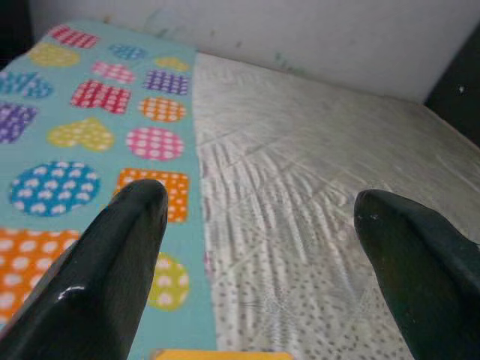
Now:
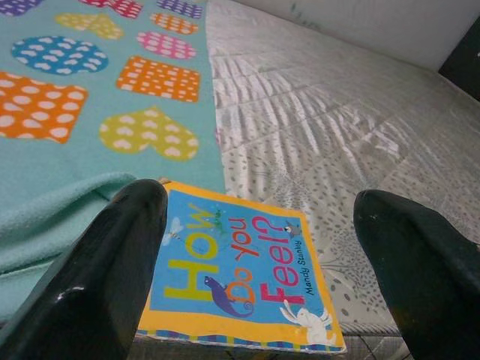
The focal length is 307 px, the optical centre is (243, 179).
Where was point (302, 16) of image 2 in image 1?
[287, 63]
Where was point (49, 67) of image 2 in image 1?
[44, 207]
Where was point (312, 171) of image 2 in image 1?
[299, 288]
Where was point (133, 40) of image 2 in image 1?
[122, 146]
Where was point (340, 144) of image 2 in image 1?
[327, 240]
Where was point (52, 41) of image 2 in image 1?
[46, 170]
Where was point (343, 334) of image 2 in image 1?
out of view
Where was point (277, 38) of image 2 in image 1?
[263, 100]
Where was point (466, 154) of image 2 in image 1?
[452, 216]
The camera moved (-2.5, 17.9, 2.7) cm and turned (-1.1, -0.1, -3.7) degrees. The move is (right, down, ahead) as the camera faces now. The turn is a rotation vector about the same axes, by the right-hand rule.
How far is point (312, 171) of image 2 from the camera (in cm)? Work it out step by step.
In image 1: (299, 288)
Lens distortion: small
With the camera's turn undone = (299, 288) rotated by (1.1, 0.1, 3.7) degrees = (292, 285)
Shift in y = 285 - 171 = 114 px
Pixels from centre = 285 - 179 = 106 px
Depth = (focal length · move down - pixels from centre · move ahead) / shift = (307 · 17.9 - 106 · 2.7) / 114 = (5495.3 - 286.2) / 114 = 5209.1 / 114 = 45.7 cm
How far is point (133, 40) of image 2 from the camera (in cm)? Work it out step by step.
In image 1: (122, 146)
Lens distortion: small
With the camera's turn undone = (122, 146) rotated by (1.1, 0.1, 3.7) degrees = (125, 132)
Shift in y = 132 - 40 = 92 px
Pixels from centre = 132 - 179 = -47 px
Depth = (focal length · move down - pixels from centre · move ahead) / shift = (307 · 17.9 - (-47) · 2.7) / 92 = (5495.3 - (-126.9)) / 92 = 5622.2 / 92 = 61.1 cm
